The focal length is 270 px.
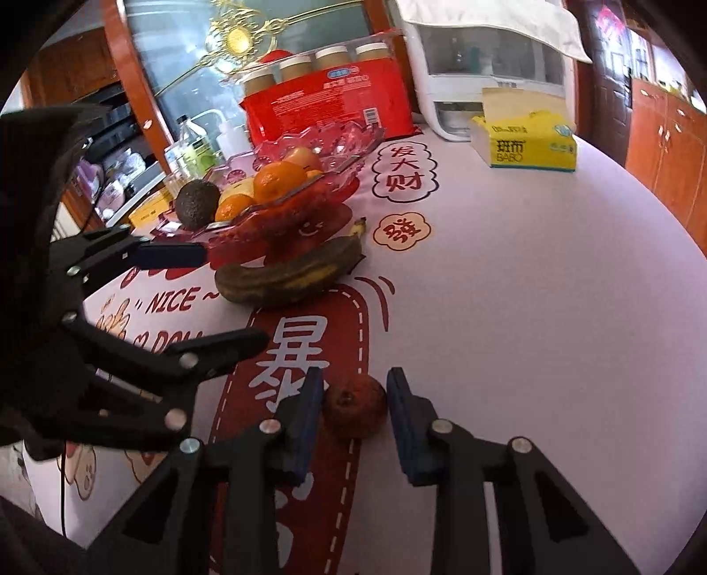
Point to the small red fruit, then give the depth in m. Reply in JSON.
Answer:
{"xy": [354, 406], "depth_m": 0.109}

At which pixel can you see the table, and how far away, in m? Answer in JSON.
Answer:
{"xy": [530, 309], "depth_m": 0.144}

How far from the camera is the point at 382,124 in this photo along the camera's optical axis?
0.381m

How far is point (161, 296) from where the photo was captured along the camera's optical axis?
0.857 ft

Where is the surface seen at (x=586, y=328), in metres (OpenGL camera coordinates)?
(0.146, -0.015, -0.123)

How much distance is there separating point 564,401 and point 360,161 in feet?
0.684

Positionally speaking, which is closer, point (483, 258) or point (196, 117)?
point (483, 258)

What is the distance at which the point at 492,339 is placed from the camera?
140mm

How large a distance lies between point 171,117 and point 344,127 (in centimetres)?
61.5

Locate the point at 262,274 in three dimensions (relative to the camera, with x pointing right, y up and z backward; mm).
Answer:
(-64, 21, -180)

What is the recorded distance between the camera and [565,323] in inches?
5.13

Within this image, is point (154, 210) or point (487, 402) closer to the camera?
point (487, 402)

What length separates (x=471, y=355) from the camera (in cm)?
13.7

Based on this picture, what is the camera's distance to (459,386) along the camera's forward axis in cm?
12.8

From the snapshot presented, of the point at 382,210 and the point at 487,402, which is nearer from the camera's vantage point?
the point at 487,402

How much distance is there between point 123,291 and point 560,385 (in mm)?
529

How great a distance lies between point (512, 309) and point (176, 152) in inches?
32.31

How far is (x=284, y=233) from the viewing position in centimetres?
26.7

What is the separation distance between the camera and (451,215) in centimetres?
22.3
